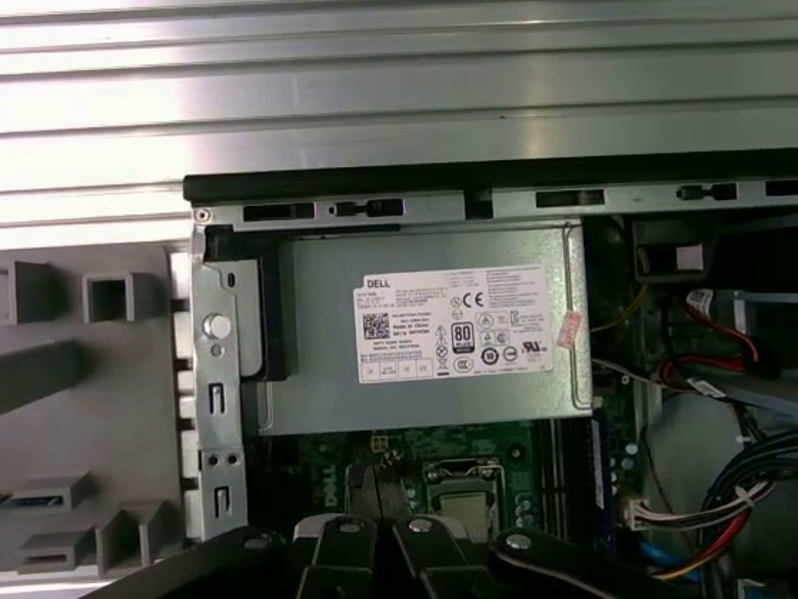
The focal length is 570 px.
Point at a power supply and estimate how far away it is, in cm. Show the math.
Position in the image: (426, 330)
Endpoints: (280, 328), (585, 308)
Apparent span = √((585 − 280)² + (328 − 308)²) = 306 px
Physical span ≈ 12.1 cm
Distance = focal length × physical span ÷ apparent span = 570 × 12.1 ÷ 306 = 22.5 cm
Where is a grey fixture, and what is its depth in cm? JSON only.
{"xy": [99, 432], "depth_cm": 36.9}
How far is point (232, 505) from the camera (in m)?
0.207
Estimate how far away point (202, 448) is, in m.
0.207
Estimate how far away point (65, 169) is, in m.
0.380
